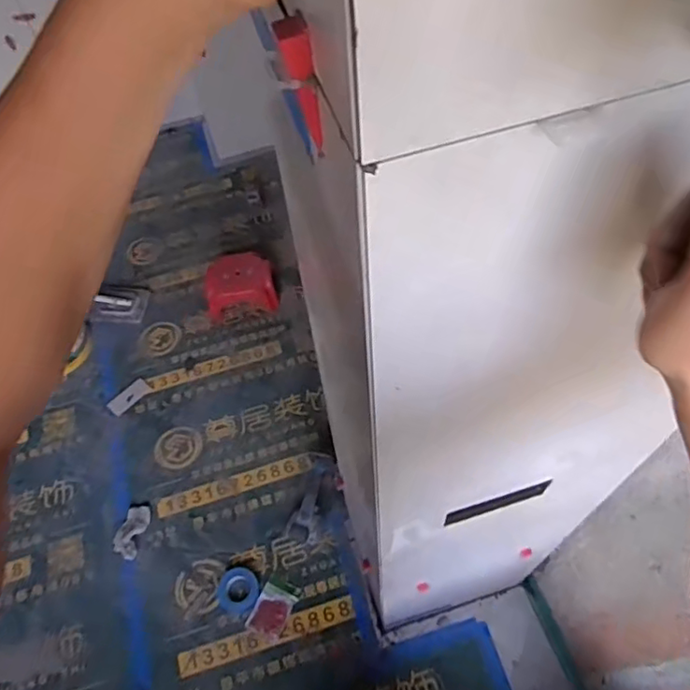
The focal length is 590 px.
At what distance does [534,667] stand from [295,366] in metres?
1.218

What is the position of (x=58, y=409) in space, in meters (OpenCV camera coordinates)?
(-1.001, 0.227, 2.059)

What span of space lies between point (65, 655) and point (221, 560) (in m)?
0.488

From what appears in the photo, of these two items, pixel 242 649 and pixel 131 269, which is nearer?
pixel 242 649

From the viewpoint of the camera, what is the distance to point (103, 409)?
205.4 centimetres

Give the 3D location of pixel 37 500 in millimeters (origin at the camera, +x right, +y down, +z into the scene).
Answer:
(-987, 500, 1893)

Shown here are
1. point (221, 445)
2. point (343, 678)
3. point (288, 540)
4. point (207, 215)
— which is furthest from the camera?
point (207, 215)

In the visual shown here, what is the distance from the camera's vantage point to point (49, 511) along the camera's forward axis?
1891mm

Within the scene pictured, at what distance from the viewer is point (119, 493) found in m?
1.912

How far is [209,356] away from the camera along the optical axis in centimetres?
220.6

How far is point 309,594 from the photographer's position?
1.749 meters

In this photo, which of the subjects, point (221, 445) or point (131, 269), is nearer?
point (221, 445)

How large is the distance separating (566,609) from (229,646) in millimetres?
937

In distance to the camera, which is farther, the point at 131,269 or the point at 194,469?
the point at 131,269

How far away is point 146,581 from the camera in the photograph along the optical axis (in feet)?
5.799

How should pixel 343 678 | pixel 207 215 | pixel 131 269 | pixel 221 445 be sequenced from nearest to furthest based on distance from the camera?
1. pixel 343 678
2. pixel 221 445
3. pixel 131 269
4. pixel 207 215

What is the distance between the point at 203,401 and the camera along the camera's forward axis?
209.7cm

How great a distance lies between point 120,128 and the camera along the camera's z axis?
0.210 meters

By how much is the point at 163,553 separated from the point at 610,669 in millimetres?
1268

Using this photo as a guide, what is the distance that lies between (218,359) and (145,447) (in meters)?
0.413

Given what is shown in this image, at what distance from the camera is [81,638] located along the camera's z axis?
1693 mm

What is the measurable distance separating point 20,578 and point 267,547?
73.6cm

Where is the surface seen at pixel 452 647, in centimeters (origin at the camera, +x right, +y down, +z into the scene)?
(30.7, 85.9, 167.3)
